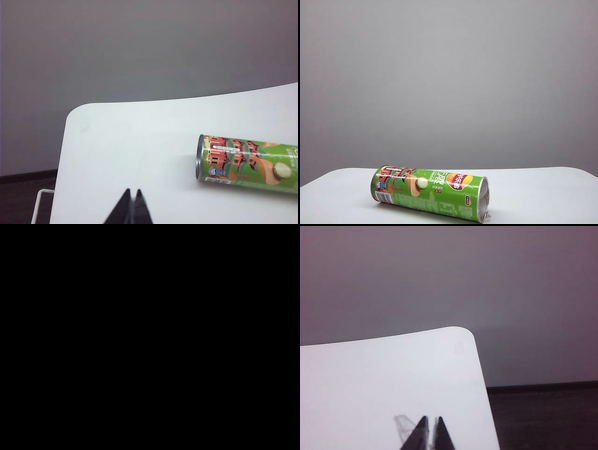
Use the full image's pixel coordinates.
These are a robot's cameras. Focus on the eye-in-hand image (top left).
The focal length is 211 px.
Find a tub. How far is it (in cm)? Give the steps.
Position in the image: (249, 163)
Edge pixels: (245, 186), (251, 140)
Size in the image = √((251 − 245)² + (186 − 140)²) = 46 px
True size ≈ 6.2 cm
Depth = focal length × true size / size in the image = 211 × 6.2 / 46 = 28.4 cm
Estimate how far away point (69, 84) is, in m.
0.784
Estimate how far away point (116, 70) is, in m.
0.784
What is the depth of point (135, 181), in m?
0.321
